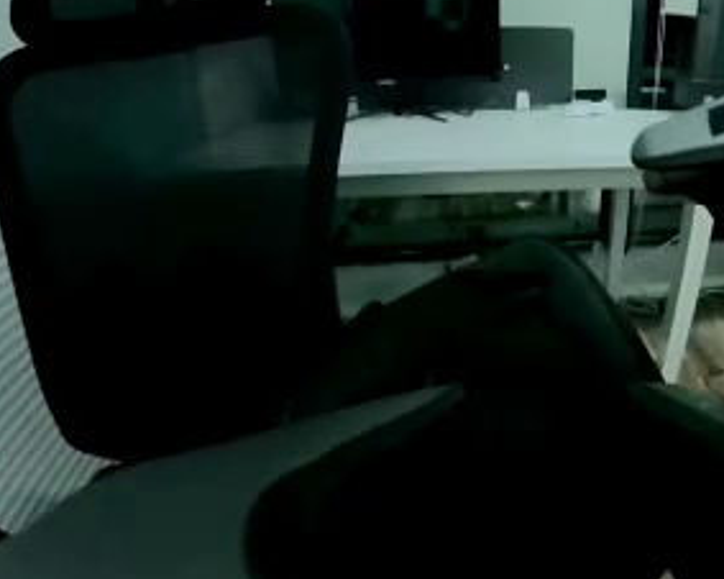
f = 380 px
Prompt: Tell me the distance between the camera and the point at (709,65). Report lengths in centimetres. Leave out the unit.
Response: 65.5

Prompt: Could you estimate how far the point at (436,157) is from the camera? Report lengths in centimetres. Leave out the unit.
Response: 66.9

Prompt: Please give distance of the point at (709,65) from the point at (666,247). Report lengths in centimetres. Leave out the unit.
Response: 97.3

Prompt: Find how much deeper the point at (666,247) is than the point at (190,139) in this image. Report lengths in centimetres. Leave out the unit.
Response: 90.2

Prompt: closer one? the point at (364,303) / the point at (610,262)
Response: point at (610,262)

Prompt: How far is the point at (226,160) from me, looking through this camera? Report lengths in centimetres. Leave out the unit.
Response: 49.0

